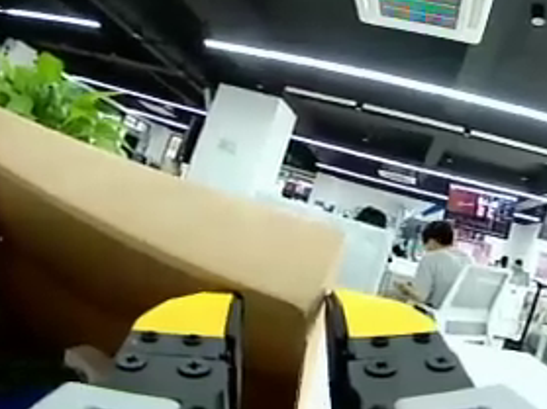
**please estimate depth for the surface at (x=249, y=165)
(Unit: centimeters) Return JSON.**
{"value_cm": 517.8}

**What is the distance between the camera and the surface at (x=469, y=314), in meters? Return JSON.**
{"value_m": 2.408}

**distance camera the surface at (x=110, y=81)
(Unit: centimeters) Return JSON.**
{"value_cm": 499.4}

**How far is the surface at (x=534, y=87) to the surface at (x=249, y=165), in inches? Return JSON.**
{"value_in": 134.5}

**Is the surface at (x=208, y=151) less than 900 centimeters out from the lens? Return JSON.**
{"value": true}

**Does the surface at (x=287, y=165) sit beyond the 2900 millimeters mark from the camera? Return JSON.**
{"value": true}

